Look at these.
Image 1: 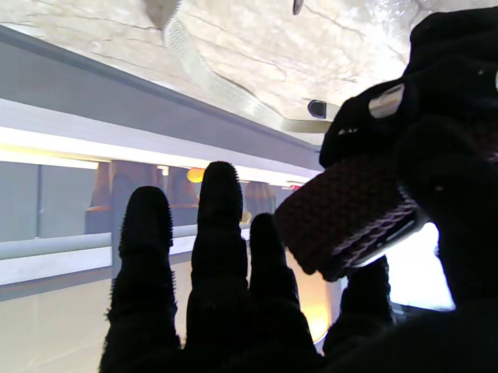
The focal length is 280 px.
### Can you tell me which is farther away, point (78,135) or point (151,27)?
point (78,135)

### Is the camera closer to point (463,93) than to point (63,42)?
yes

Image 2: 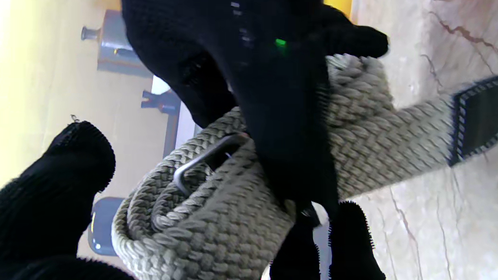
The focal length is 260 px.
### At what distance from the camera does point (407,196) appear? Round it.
29 cm

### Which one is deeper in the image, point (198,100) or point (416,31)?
point (416,31)

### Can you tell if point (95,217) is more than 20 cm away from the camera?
yes

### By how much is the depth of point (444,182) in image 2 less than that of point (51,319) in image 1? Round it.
10 cm

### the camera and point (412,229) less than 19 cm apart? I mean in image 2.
no

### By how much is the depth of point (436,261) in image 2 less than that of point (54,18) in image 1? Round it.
7 cm

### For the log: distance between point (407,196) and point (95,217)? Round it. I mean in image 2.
40 cm

